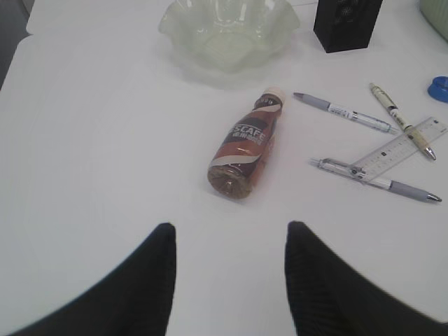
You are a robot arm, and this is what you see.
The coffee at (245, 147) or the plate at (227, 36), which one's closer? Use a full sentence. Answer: Of the two, the plate at (227, 36) and the coffee at (245, 147), the one nearest the camera is the coffee.
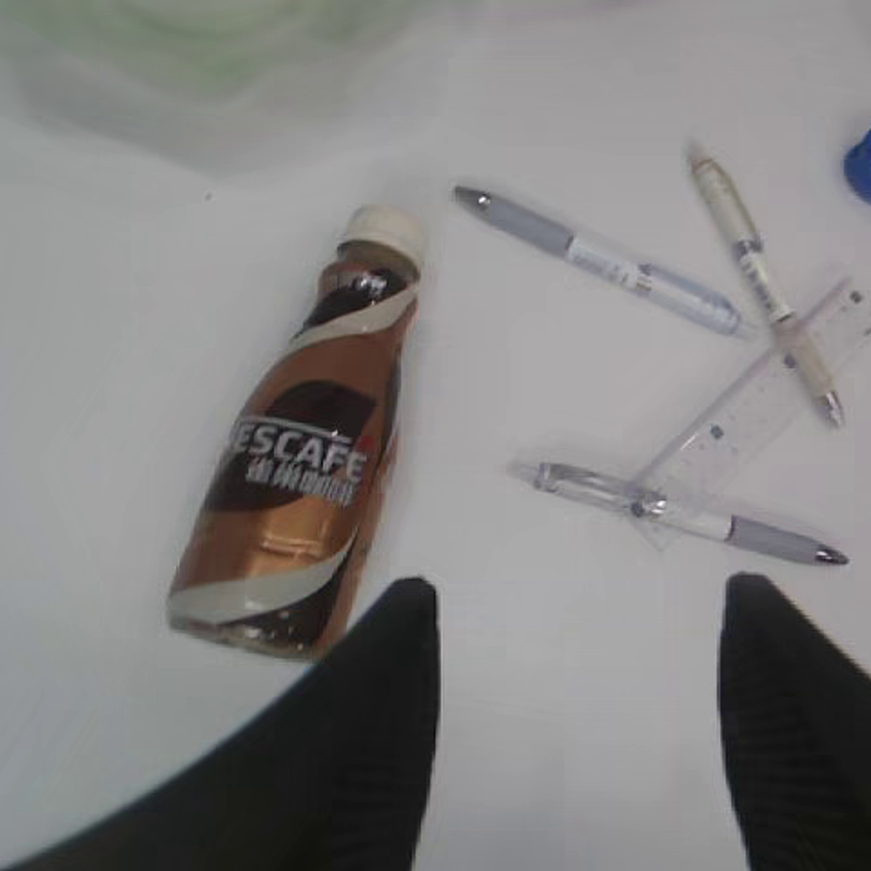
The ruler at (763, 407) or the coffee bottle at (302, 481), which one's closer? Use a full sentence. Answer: Of the two, the coffee bottle at (302, 481) and the ruler at (763, 407), the one nearest the camera is the coffee bottle.
